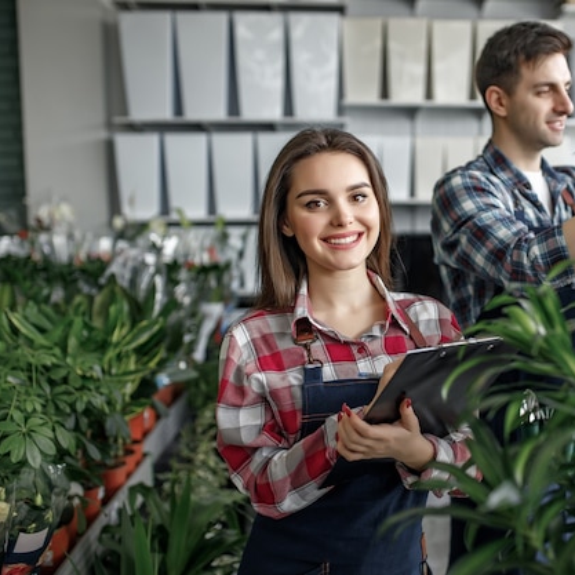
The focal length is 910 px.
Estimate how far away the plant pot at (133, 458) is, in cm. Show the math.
Edge pixels: (132, 443), (132, 472)
Actual size ≈ 7.7 cm
Size in pixels = 472 − 443 = 29 px
Depth = focal length × actual size / size in pixels = 910 × 7.7 / 29 = 241.6 cm
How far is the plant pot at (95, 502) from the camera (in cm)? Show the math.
Edge pixels: (91, 488), (89, 525)
Actual size ≈ 8.3 cm
Size in pixels = √((91 − 89)² + (525 − 488)²) = 37 px
Depth = focal length × actual size / size in pixels = 910 × 8.3 / 37 = 204.1 cm
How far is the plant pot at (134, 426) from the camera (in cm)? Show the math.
Edge pixels: (137, 413), (138, 441)
Actual size ≈ 7.6 cm
Size in pixels = √((138 − 137)² + (441 − 413)²) = 28 px
Depth = focal length × actual size / size in pixels = 910 × 7.6 / 28 = 247.0 cm
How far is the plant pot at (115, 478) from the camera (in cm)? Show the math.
Edge pixels: (123, 460), (105, 501)
Actual size ≈ 11.0 cm
Size in pixels = √((123 − 105)² + (501 − 460)²) = 45 px
Depth = focal length × actual size / size in pixels = 910 × 11.0 / 45 = 222.4 cm
